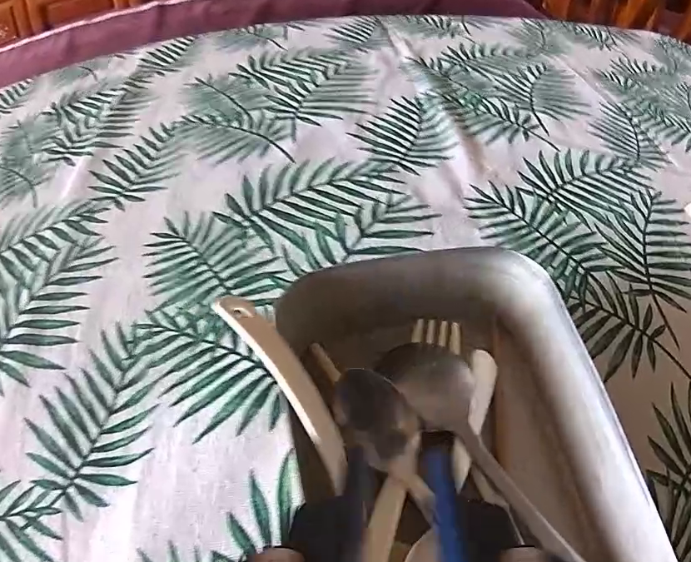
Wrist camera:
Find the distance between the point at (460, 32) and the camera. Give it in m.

I'd say 0.533 m.

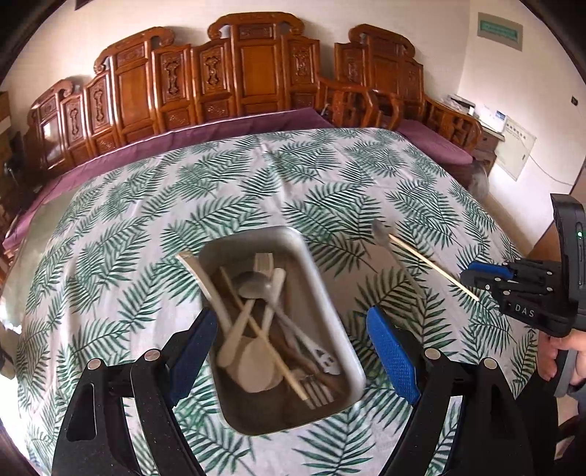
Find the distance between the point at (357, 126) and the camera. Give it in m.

I'd say 0.822 m.

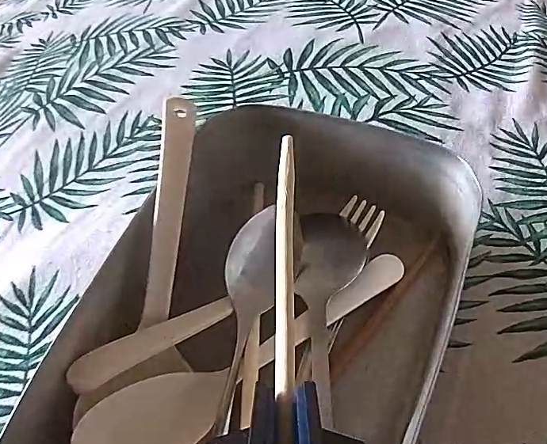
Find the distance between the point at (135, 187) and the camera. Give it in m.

I'd say 0.269 m.

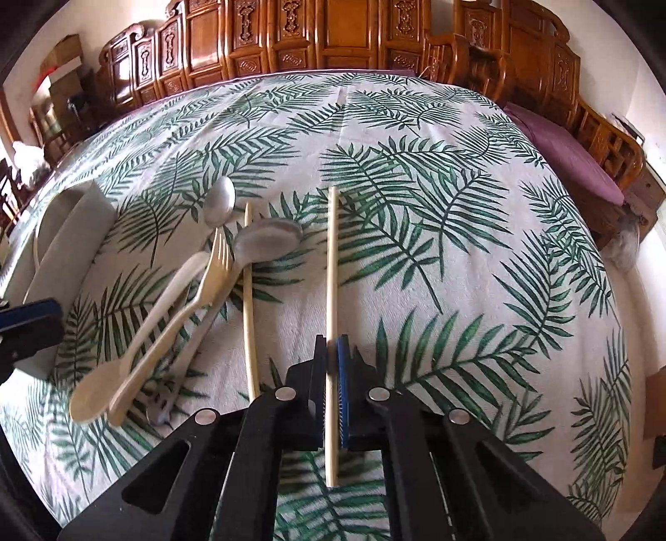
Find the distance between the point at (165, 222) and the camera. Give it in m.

I'd say 0.188 m.

